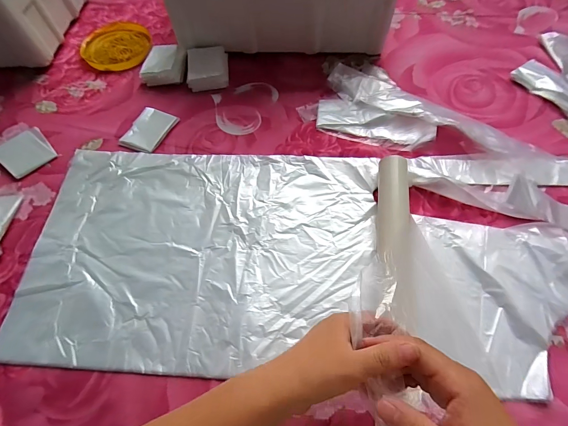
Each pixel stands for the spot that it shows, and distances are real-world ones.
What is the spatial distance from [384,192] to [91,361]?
40.8 cm

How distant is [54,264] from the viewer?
395mm

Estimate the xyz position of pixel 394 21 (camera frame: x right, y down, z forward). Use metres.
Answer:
(0.229, -0.394, 0.630)

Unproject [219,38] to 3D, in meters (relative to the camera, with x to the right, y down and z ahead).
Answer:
(-0.119, -0.321, 0.562)

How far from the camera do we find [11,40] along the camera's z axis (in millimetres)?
527

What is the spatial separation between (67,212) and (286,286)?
12.92 inches

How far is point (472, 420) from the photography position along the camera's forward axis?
0.637 feet

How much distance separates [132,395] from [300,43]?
0.59m

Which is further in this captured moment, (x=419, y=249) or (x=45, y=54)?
(x=45, y=54)

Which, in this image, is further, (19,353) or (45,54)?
(45,54)

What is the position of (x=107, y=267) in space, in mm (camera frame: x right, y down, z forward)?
(-227, 70, 393)

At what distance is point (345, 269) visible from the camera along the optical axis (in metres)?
0.39

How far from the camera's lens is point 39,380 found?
0.34 metres

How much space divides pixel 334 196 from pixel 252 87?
10.47 inches

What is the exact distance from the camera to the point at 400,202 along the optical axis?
39.6 cm

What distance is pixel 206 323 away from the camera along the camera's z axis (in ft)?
1.18

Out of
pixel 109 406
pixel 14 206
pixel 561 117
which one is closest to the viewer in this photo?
pixel 109 406

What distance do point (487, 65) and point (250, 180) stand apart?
1.584 feet

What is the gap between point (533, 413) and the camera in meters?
0.31

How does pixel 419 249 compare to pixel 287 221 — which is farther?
pixel 287 221

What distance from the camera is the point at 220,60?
0.55m

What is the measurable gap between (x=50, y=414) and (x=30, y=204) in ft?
0.93

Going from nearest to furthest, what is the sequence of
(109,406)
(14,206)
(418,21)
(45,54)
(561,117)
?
(109,406) → (14,206) → (561,117) → (45,54) → (418,21)
